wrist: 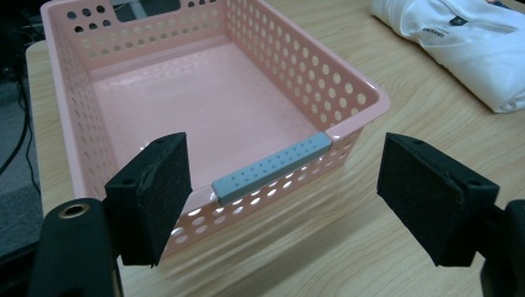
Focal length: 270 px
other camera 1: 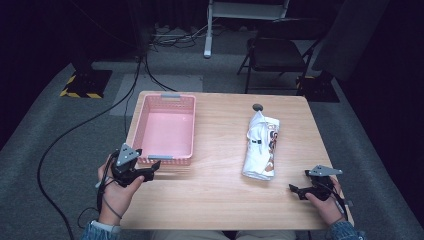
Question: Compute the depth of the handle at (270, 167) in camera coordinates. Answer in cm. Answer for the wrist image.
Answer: Approximately 15.6 cm.

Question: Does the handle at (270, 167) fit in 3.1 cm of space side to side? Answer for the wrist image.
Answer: Yes.

